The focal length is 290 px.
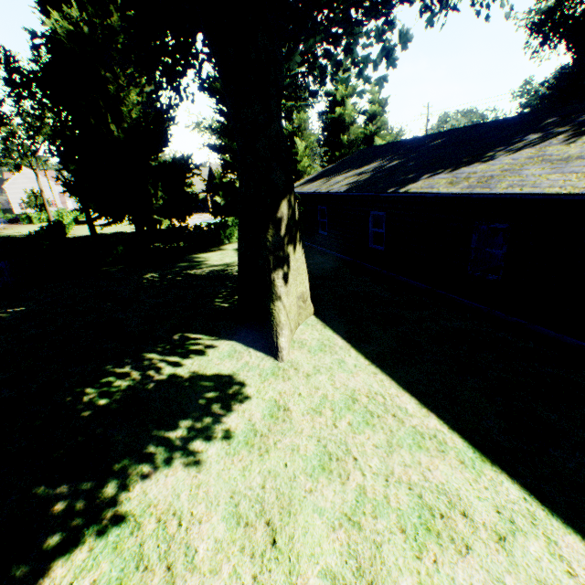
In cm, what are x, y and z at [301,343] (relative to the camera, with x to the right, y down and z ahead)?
(24, 140, 809)

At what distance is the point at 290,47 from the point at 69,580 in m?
17.0

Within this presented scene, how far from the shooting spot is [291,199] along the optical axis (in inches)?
309

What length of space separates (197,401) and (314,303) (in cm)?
558

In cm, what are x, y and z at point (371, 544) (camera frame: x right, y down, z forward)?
(97, 308, 357)

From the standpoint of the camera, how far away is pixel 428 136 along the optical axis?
1486cm

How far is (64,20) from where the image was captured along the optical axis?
1828cm

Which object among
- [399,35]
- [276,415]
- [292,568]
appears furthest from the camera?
[399,35]

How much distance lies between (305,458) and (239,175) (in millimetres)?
6804

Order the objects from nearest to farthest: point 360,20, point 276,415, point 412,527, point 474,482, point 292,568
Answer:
point 292,568
point 412,527
point 474,482
point 276,415
point 360,20

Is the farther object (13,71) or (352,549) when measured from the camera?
(13,71)

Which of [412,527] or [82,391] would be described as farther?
[82,391]

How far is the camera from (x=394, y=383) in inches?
246

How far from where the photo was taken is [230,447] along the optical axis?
5059 mm

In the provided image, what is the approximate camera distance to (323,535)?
3.71 meters

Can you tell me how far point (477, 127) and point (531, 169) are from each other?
7207mm

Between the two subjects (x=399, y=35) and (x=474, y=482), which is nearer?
(x=474, y=482)

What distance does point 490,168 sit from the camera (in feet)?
26.0

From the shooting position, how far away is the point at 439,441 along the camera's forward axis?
15.9ft

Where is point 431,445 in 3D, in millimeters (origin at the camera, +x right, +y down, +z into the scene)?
(2279, 2503, 4781)

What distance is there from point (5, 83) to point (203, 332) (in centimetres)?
2836

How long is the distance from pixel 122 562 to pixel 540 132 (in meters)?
13.6

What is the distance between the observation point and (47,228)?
25.6 m
